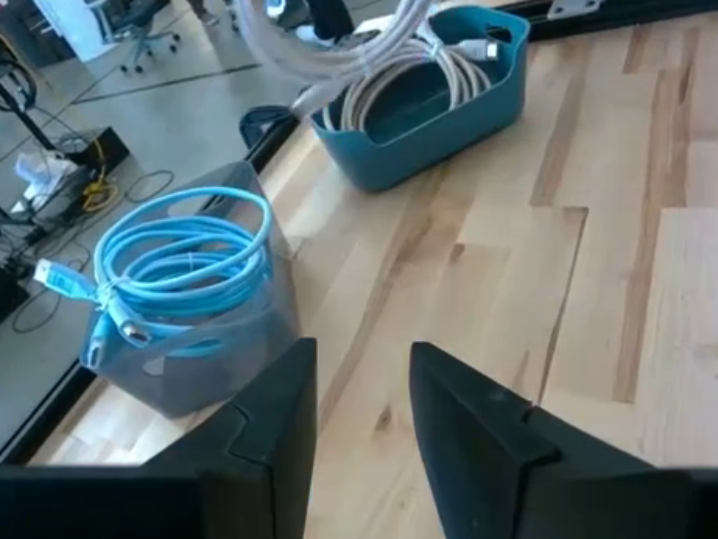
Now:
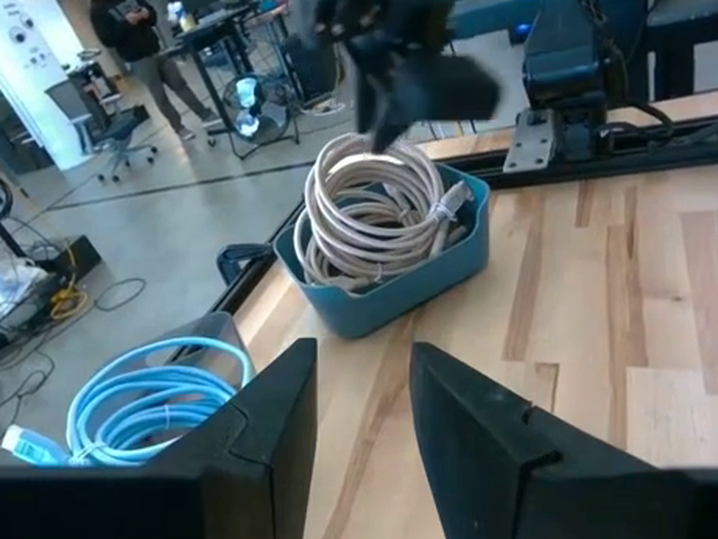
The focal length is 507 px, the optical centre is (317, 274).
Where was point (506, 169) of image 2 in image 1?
[552, 15]
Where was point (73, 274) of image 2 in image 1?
[103, 168]
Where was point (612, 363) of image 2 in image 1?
[647, 205]
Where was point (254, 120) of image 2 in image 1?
[281, 1]
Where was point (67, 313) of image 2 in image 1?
[99, 206]
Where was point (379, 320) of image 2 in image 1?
[403, 172]
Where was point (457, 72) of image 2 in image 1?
moved
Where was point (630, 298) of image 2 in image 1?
[675, 141]
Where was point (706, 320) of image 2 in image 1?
out of view
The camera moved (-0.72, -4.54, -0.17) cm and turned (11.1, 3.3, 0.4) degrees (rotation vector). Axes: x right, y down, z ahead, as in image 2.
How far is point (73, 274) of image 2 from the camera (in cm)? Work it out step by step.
In image 1: (103, 168)
Lens distortion: small
Corrected for the turn = (103, 168) rotated by (-11.1, -3.3, -0.4) degrees = (72, 268)
Shift in y = 268 - 274 = -6 px, too small to triangulate
Estimated depth ~ 310.3 cm
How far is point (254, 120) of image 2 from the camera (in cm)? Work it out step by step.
In image 1: (281, 1)
Lens distortion: small
Corrected for the turn = (281, 1) rotated by (-11.1, -3.3, -0.4) degrees = (254, 116)
Shift in y = 116 - 120 = -4 px, too small to triangulate
Estimated depth ~ 393.1 cm
